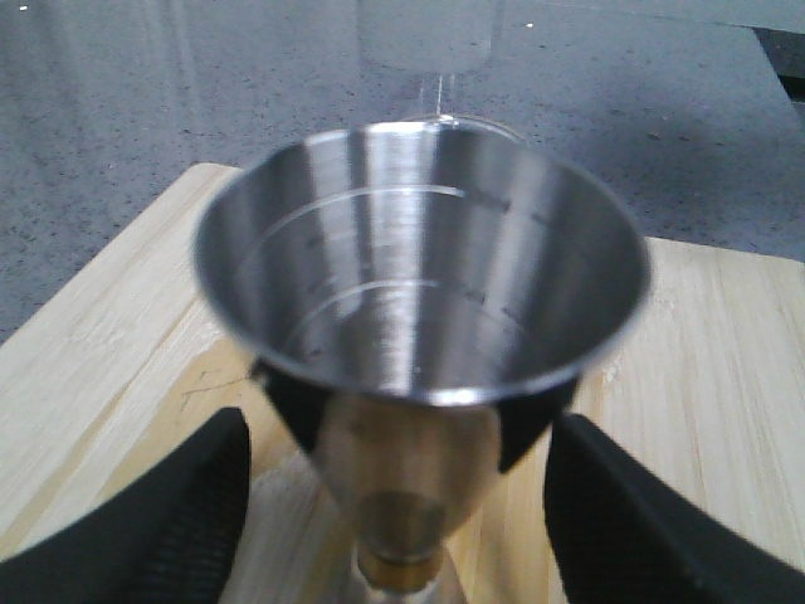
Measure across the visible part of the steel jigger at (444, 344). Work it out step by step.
Physical span ≈ 4.1 cm
Edges: (279, 415), (647, 258)
Span in pixels = √((647 - 279)² + (415 - 258)²) = 400 px
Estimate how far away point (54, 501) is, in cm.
16.3
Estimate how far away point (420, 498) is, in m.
0.070
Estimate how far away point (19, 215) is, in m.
0.292
